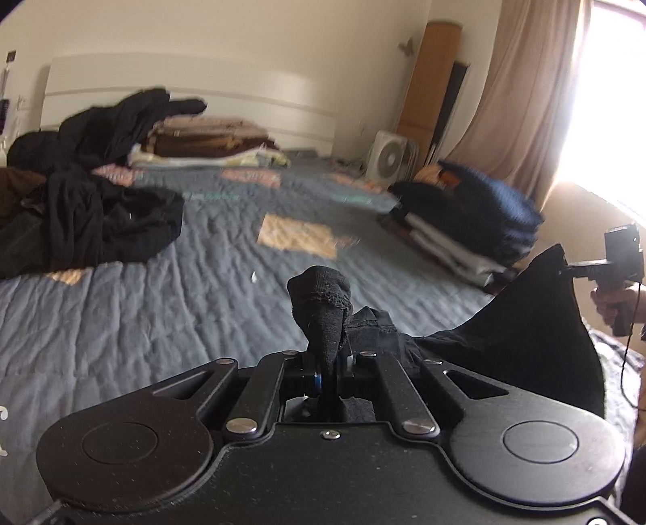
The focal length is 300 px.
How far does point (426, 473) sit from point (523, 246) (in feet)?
2.775

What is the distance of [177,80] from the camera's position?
116.0 cm

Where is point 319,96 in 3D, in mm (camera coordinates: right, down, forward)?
(-70, -1051, 1662)

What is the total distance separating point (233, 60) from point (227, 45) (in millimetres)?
104

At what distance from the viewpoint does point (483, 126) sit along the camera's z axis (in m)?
1.550

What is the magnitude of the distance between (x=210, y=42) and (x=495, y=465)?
1.777m

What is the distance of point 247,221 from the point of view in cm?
74.9

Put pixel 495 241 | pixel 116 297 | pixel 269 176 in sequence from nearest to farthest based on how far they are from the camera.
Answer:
1. pixel 116 297
2. pixel 495 241
3. pixel 269 176

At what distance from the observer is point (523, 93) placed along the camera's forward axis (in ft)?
4.211

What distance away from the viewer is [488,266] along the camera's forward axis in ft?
2.345

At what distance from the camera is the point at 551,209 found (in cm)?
132.6

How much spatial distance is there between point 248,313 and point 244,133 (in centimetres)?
104.4

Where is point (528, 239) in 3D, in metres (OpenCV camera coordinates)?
(0.555, -0.077, 0.717)

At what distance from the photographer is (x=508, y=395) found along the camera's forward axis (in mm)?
68

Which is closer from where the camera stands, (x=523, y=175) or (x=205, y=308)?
(x=205, y=308)

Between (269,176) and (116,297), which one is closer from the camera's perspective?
(116,297)

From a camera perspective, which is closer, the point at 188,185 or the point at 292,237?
the point at 292,237

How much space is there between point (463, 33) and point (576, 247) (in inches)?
65.03

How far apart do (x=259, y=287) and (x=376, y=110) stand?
190.4cm

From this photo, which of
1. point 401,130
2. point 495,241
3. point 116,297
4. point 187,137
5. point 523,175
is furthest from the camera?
point 401,130

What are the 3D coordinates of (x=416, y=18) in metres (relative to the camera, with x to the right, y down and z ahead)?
(0.688, -1.978, 1.726)

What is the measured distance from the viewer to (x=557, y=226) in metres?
1.305

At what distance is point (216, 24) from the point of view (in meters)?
1.127
